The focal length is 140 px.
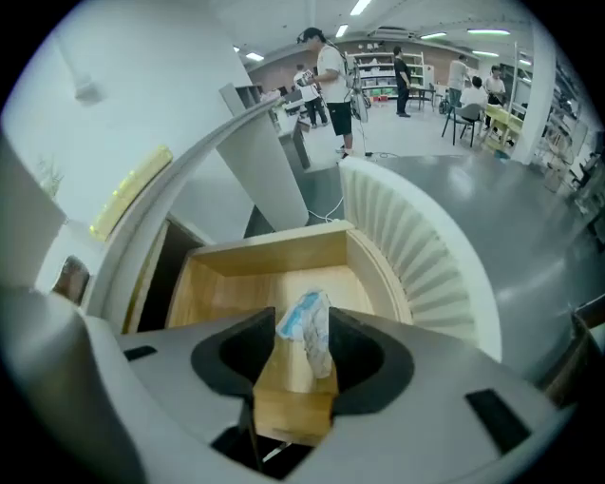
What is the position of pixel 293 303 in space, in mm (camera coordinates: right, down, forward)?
(-16, 103, 228)

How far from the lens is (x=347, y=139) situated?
5.075ft

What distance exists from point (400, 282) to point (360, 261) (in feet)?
0.188

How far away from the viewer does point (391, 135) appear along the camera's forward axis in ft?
5.770

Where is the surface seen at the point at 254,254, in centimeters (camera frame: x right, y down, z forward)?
(-7.1, 1.8, 20.5)

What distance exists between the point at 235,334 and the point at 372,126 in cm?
325.0

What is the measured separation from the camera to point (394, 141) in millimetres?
1650

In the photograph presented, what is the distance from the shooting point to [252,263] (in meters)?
0.231

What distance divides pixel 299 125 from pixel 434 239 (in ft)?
6.637

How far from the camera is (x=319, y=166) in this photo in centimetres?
181.8

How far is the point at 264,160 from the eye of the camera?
566 millimetres

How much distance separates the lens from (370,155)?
159.8 centimetres

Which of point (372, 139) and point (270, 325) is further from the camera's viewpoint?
point (372, 139)

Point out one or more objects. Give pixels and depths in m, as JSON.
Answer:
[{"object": "open wooden desk drawer", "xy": [274, 253], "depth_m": 0.202}]

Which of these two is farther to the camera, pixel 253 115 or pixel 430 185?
pixel 430 185

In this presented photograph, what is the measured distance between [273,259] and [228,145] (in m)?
0.541

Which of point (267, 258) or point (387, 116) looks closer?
point (267, 258)

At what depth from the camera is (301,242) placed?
18.1 centimetres
